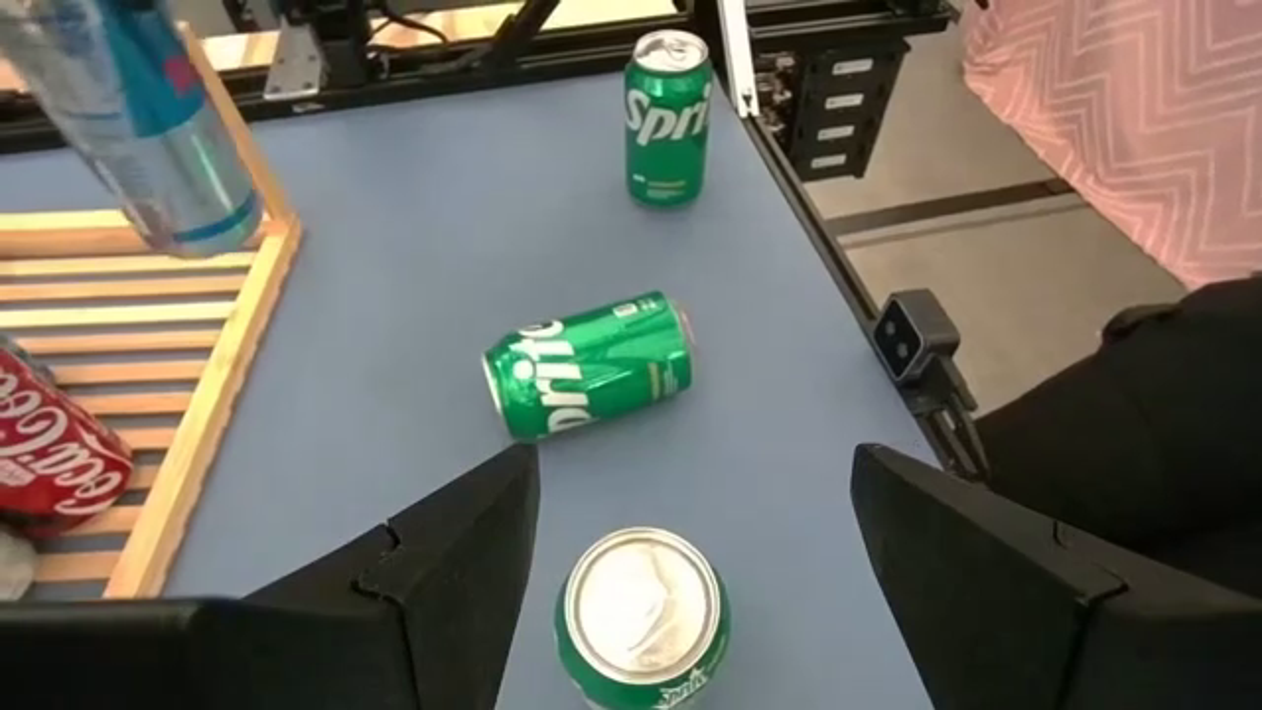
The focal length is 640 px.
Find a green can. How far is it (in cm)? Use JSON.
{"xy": [667, 70], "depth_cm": 44.0}
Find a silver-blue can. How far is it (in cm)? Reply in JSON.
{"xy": [93, 50], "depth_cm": 22.6}
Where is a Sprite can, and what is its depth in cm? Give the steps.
Pixel: (641, 622)
Edges: (555, 618), (728, 618)
Apparent size = 728 - 555 = 173 px
Real size ≈ 6.1 cm
Depth = focal length · real size / apparent size = 640 · 6.1 / 173 = 22.6 cm
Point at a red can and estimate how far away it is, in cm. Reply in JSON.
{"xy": [64, 454], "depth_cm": 33.6}
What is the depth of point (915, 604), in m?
0.087
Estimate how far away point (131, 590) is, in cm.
33.0
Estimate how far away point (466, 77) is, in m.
0.656
